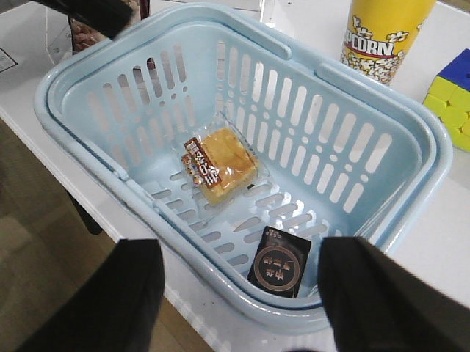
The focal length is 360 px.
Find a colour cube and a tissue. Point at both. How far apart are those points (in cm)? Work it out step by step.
Colour cube: at (449, 96), depth ≈ 47.9 cm
Tissue: at (279, 261), depth ≈ 38.1 cm
Offset across the image ≈ 30.4 cm
Depth offset = 47.9 - 38.1 = 9.8 cm
Distance = sqrt(offset across the image^2 + depth offset^2) = sqrt(30.4^2 + 9.8^2) = 31.9 cm
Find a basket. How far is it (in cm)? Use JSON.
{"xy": [74, 140], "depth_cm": 28.3}
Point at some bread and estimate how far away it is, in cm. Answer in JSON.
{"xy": [221, 165], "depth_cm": 42.5}
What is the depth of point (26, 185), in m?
1.41
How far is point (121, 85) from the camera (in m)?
0.38
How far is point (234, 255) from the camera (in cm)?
41.3
